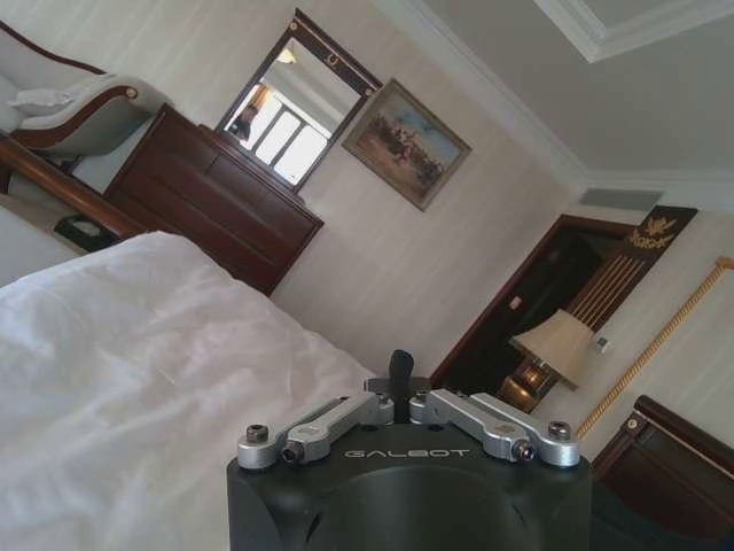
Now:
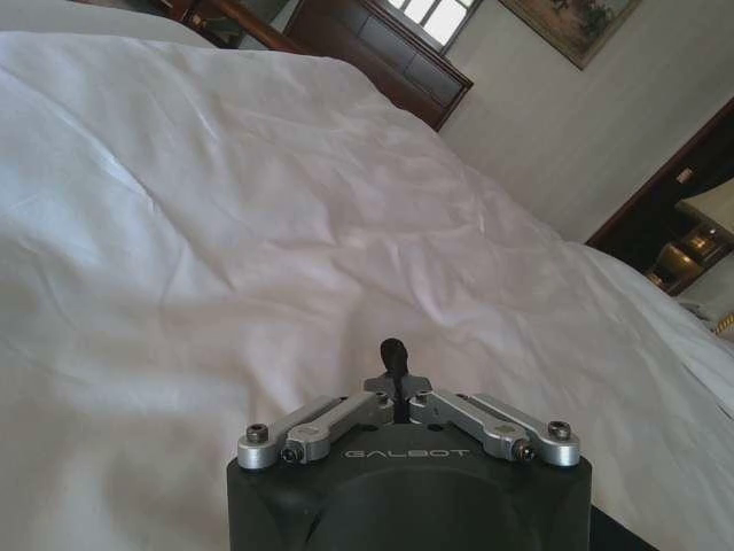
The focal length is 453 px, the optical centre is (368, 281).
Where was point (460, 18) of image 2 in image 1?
[310, 162]
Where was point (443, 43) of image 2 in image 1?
[294, 183]
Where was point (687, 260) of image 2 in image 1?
[524, 393]
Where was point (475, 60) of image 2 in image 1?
[326, 200]
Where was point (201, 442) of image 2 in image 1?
out of view
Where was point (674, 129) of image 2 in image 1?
[502, 262]
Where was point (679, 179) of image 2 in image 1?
[511, 306]
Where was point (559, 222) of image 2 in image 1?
[414, 346]
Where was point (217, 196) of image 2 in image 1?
out of view
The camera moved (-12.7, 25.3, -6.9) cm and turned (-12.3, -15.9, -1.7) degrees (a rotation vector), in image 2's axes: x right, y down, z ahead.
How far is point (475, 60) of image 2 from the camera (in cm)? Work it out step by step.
In image 1: (326, 200)
Lens distortion: small
Corrected for the turn = (326, 200) rotated by (12.3, 15.9, 1.7) degrees = (459, 92)
Parallax in y = 92 - 60 = 32 px
Pixels from centre = 92 - 281 = -189 px
Depth = (focal length * move down - pixels from centre * move ahead) / parallax = (453 * 25.3 - (-189) * (-6.9)) / 32 = (11460.9 - 1304.1) / 32 = 10156.8 / 32 = 317.4 cm
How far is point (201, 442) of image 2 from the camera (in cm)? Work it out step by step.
In image 1: out of view, so can't triangulate
Estimated depth ≈ 17.9 cm
